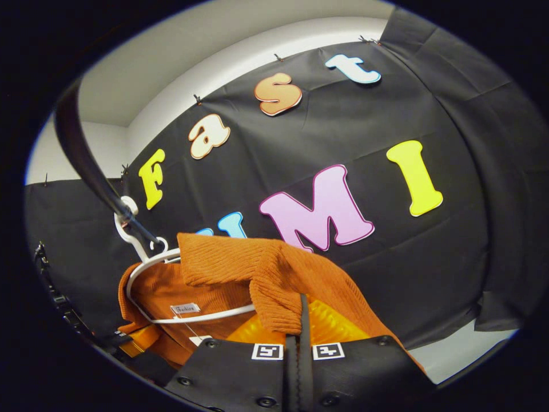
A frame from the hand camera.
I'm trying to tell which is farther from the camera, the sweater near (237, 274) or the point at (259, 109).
The point at (259, 109).
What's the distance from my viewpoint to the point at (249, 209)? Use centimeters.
69.9 cm.
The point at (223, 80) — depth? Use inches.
34.0 in.
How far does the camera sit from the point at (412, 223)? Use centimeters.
50.7 cm.
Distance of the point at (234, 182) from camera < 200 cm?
Yes.
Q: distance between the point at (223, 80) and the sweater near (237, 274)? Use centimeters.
125.1 cm.
